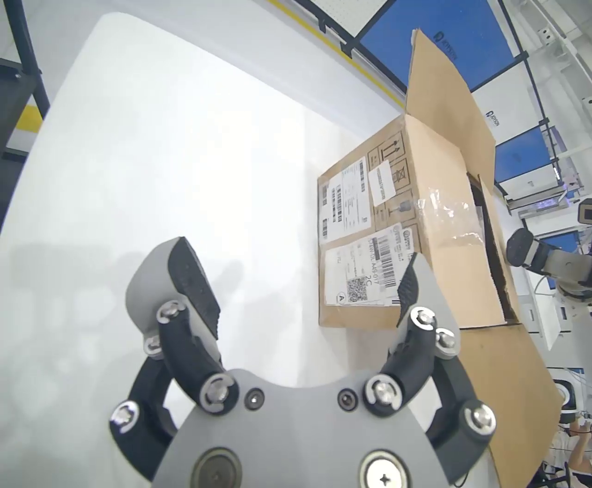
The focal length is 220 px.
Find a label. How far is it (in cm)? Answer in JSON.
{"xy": [364, 271], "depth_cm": 25.3}
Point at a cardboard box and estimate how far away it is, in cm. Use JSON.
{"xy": [412, 188], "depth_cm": 22.3}
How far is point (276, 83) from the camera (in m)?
1.373
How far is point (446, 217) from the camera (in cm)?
22.8
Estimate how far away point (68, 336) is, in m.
0.161
